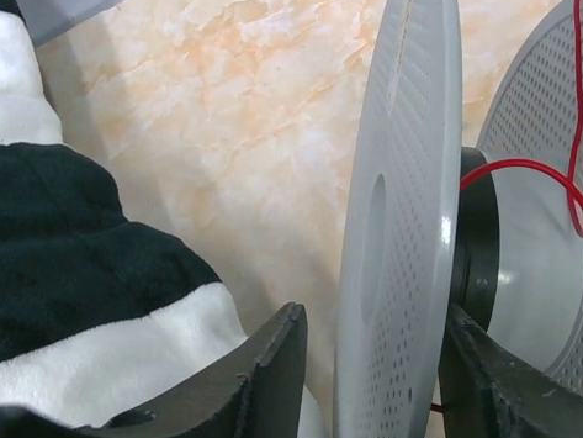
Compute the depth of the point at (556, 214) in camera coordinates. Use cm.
Estimated at 15.6 cm.
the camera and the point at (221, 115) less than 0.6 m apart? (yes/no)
yes
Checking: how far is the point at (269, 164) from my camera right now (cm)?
Roughly 37.6 cm.
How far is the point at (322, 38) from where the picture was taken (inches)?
Its depth is about 15.9 in.
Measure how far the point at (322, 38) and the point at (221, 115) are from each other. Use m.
About 0.094 m.
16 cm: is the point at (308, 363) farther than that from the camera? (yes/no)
yes
